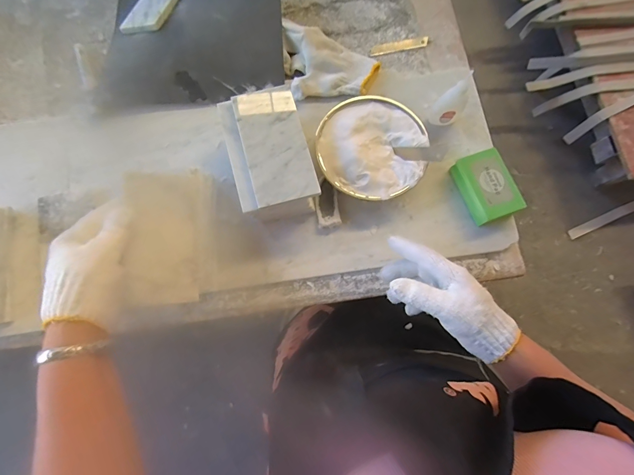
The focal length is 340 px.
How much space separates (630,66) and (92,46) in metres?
2.080

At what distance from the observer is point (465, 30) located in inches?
73.28

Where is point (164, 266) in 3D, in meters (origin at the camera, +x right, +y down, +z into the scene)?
(-0.163, 0.031, 0.368)

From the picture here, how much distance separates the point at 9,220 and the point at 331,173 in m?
0.430

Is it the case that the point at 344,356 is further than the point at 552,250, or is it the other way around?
the point at 552,250

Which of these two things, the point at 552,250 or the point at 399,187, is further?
the point at 552,250

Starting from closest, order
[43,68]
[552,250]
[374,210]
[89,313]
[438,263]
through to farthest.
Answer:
[89,313]
[438,263]
[374,210]
[43,68]
[552,250]

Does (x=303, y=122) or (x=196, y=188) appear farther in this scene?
(x=303, y=122)

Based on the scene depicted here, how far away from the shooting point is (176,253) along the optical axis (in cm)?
37.9

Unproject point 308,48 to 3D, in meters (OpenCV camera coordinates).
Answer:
(-0.013, -0.281, 0.511)

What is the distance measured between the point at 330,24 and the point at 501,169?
35.5 cm

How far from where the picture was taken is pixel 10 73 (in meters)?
0.534

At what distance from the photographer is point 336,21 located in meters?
0.560

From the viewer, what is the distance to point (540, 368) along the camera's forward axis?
336 millimetres

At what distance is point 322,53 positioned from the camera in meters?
0.510

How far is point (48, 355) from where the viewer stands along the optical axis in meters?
0.287

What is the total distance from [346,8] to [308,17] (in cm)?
6.5

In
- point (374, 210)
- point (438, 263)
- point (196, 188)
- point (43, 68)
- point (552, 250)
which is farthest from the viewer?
point (552, 250)

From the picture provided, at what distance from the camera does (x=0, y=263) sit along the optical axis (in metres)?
0.436

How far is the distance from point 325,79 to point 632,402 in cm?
151.0

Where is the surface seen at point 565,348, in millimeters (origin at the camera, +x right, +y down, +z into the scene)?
(909, 404, 1257)

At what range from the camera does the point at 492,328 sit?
0.339 m

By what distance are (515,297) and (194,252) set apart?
127.1 centimetres
